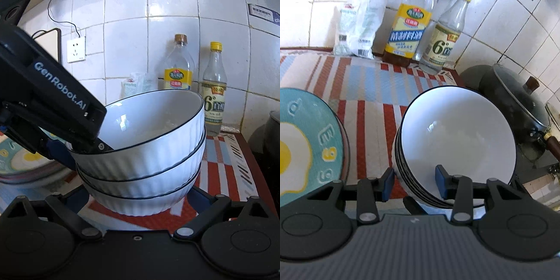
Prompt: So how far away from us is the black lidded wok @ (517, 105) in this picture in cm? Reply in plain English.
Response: The estimated depth of the black lidded wok @ (517, 105) from the camera is 32.4 cm.

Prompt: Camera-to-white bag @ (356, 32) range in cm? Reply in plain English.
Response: From the viewpoint of this photo, the white bag @ (356, 32) is 28.6 cm away.

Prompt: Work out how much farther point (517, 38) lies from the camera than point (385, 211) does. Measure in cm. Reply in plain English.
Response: The distance from the camera to point (517, 38) minus the distance to point (385, 211) comes out to 21.0 cm.

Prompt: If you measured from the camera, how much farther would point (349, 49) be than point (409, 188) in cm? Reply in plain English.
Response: Point (349, 49) sits deeper in the scene than point (409, 188), by 17.0 cm.

